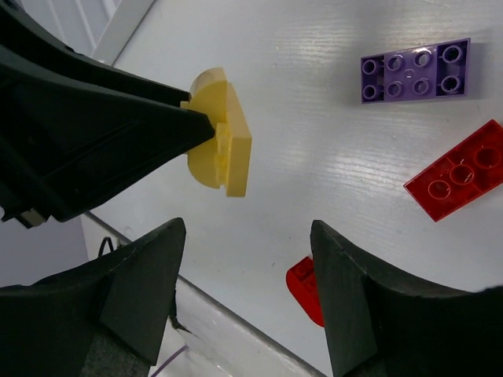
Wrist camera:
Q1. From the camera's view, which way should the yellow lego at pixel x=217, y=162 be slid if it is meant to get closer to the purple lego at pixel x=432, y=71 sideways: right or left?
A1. right

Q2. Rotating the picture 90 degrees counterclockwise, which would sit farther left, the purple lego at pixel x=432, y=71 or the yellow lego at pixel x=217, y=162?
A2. the purple lego

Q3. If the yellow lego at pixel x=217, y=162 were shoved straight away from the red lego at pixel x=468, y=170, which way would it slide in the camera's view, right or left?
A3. left

